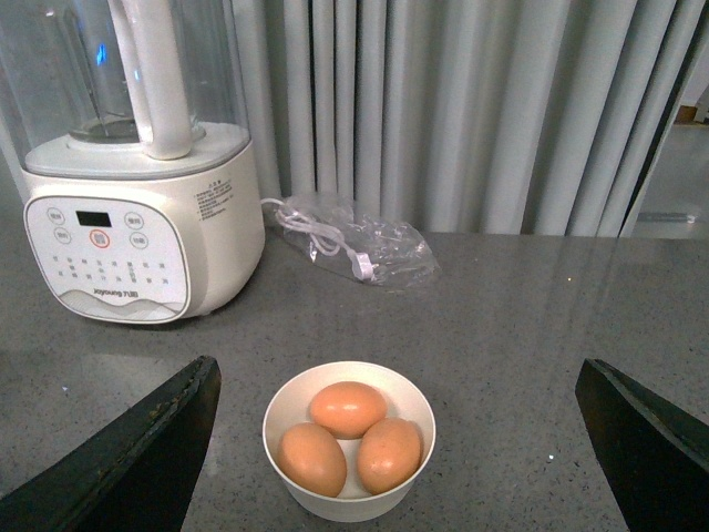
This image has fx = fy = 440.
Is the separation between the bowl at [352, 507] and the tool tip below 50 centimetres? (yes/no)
yes
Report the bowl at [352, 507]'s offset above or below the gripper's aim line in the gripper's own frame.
18.1 centimetres down
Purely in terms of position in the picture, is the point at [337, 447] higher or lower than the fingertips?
lower
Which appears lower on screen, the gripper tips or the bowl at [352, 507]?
the bowl at [352, 507]
